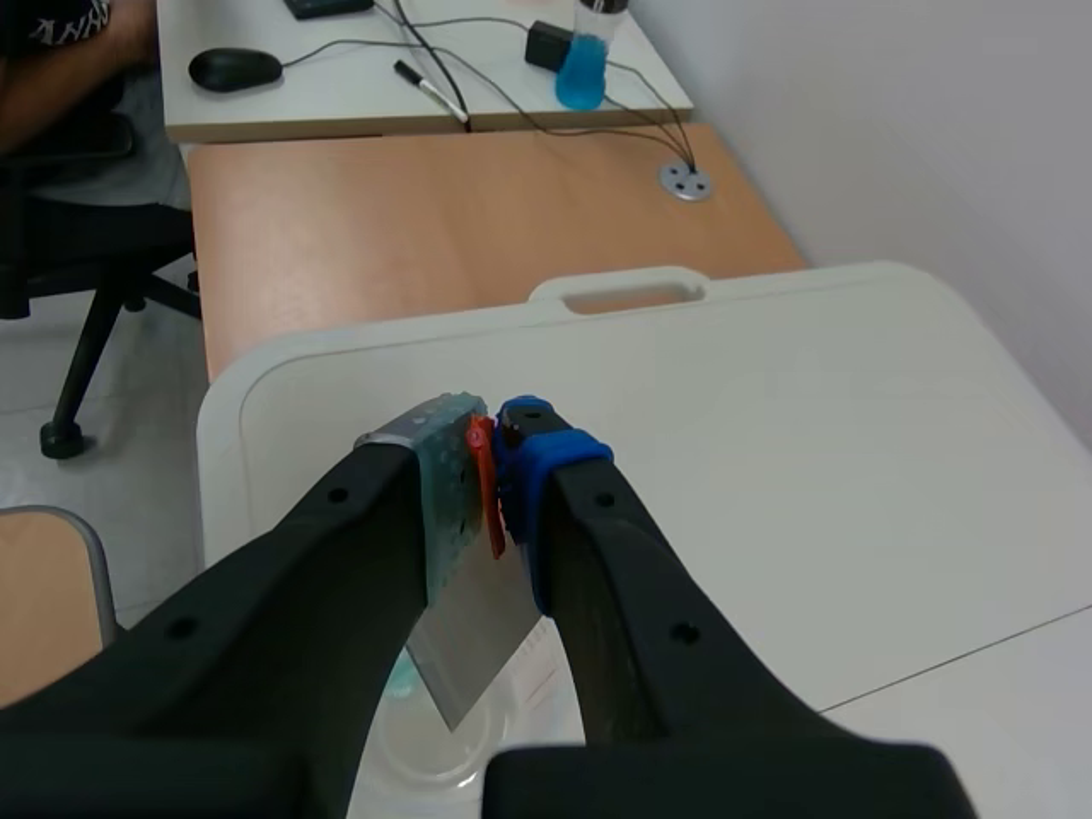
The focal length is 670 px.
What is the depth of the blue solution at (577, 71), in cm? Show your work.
Real span ~ 5.8 cm
Opposite edges: (560, 71), (605, 73)
Span in the image = sqrt((605 - 560)**2 + (73 - 71)**2) = 45 px
Depth = focal length * real span / span in the image = 670 * 5.8 / 45 = 86.4 cm
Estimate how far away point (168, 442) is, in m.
1.29
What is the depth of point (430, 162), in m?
0.79
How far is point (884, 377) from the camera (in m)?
0.45
